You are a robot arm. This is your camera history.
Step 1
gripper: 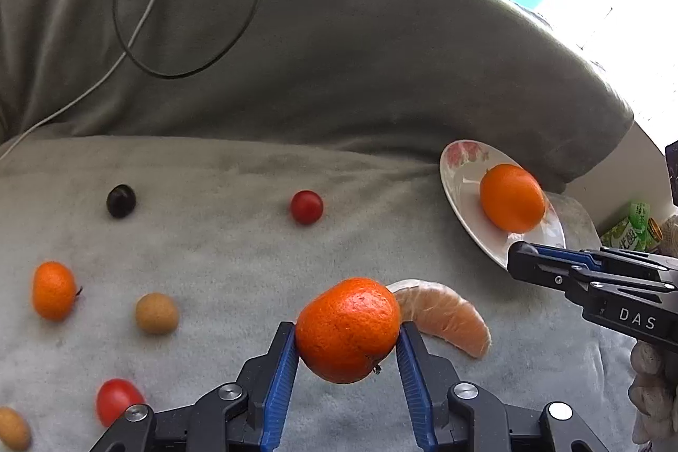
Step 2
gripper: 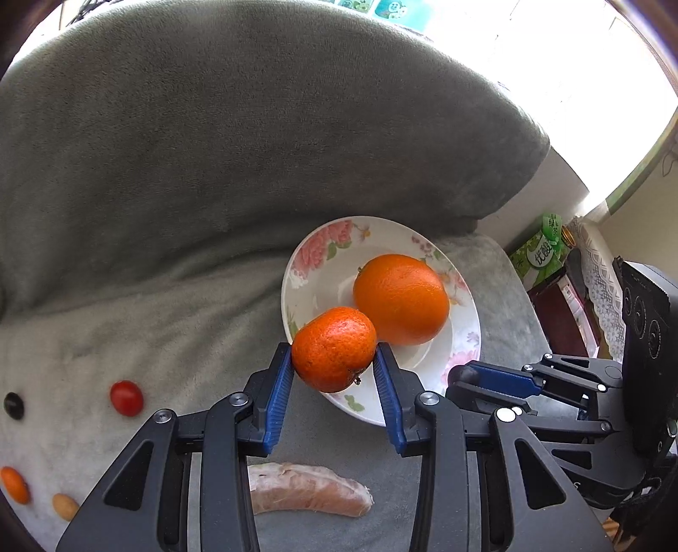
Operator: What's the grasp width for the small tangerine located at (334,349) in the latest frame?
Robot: 3.9 cm
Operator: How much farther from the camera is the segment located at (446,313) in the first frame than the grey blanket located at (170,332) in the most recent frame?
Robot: 7.1 cm
